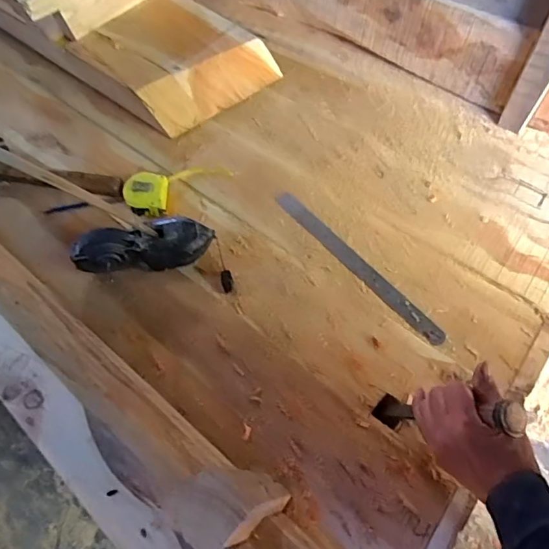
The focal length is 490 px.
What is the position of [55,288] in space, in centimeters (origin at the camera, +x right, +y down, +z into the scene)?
(-32.4, 2.0, 71.8)

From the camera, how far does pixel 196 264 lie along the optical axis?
0.727m

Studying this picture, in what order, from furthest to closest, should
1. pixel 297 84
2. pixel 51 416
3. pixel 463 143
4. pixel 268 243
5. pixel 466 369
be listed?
pixel 297 84
pixel 463 143
pixel 268 243
pixel 466 369
pixel 51 416

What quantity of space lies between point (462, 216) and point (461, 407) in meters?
0.382

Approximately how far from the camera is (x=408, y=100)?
2.932 feet

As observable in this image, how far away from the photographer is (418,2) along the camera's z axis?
83.9 centimetres

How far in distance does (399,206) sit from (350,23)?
0.408 meters

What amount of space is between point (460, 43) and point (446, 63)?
0.130ft

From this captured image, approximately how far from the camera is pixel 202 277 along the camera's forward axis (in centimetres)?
72.0

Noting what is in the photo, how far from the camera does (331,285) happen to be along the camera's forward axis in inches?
27.93

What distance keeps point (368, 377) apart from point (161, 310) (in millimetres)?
302

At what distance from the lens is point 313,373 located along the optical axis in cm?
64.7

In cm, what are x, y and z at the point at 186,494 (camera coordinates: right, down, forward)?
(-7.0, 17.5, 38.5)

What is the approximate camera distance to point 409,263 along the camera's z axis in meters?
0.729

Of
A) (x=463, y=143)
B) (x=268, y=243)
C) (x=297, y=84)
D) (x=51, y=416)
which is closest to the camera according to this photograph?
(x=51, y=416)

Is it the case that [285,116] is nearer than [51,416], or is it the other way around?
[51,416]

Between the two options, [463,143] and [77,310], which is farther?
[463,143]

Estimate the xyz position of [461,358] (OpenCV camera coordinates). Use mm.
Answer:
(255, 114, 662)

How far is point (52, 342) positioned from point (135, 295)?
0.594 feet

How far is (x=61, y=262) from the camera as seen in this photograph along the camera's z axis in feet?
2.435

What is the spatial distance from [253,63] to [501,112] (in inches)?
18.13

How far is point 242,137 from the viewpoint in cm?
84.9

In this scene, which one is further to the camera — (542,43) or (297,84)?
(297,84)
